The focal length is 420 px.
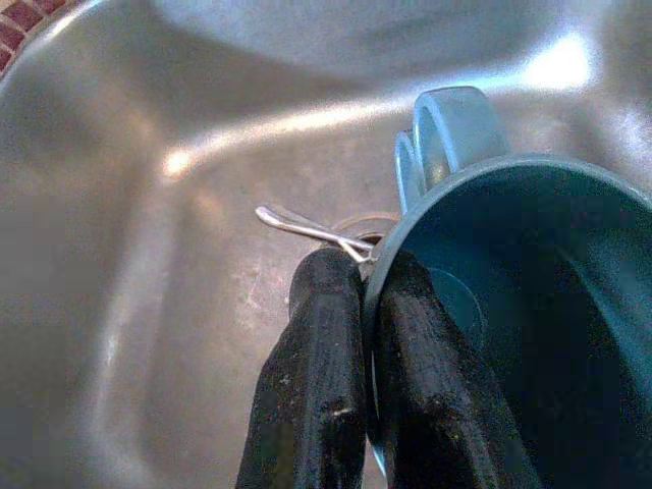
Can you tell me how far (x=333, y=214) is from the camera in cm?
30.9

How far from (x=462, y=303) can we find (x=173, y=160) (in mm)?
274

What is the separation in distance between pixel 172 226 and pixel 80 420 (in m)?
0.147

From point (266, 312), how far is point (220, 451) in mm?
90

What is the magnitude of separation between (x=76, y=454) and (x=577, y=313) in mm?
267

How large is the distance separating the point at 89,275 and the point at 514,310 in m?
0.252

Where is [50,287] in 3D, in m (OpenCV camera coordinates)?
(-0.162, 0.027, 0.234)

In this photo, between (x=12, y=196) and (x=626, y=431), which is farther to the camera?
(x=12, y=196)

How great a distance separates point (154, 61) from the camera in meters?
0.286

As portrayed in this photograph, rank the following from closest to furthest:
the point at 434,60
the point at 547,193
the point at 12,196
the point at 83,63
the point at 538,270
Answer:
the point at 547,193, the point at 538,270, the point at 12,196, the point at 83,63, the point at 434,60

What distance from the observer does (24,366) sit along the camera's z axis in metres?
0.214

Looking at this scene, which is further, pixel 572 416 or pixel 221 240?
pixel 221 240

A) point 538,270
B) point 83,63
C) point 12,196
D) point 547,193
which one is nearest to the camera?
point 547,193

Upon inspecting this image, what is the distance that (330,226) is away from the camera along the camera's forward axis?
30.4 centimetres

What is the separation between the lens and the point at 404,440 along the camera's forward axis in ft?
0.181

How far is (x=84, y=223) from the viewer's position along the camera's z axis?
0.868ft

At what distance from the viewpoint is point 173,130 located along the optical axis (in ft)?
1.056

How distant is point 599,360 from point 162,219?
12.01 inches

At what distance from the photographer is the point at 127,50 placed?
0.274 metres

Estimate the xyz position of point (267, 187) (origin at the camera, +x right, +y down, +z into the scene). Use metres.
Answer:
(-0.052, -0.044, 0.338)

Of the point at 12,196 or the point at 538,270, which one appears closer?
the point at 538,270

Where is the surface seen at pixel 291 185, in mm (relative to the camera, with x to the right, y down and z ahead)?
(-32, -45, 333)

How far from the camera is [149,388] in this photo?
10.41 inches
